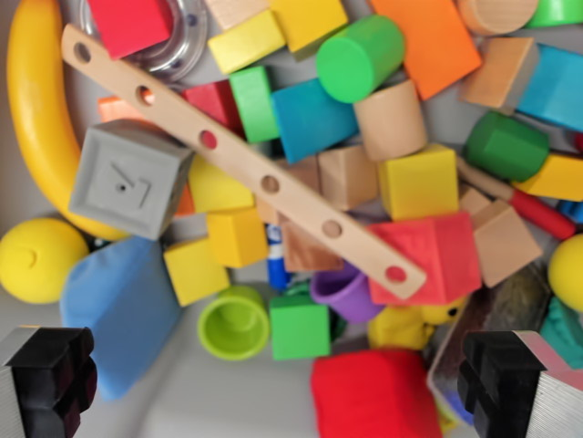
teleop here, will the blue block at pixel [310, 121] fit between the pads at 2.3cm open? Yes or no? no
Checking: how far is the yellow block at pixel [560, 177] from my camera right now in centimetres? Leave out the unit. 31.7
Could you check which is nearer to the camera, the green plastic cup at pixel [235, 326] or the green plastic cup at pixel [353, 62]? green plastic cup at pixel [353, 62]
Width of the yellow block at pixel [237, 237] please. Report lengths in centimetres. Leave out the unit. 4.0
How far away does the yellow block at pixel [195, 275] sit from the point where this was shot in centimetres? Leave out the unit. 35.4
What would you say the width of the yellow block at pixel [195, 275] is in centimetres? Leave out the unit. 3.6
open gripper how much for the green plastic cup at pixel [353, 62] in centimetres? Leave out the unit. 4.0
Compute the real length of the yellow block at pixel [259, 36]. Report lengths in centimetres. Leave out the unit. 4.3
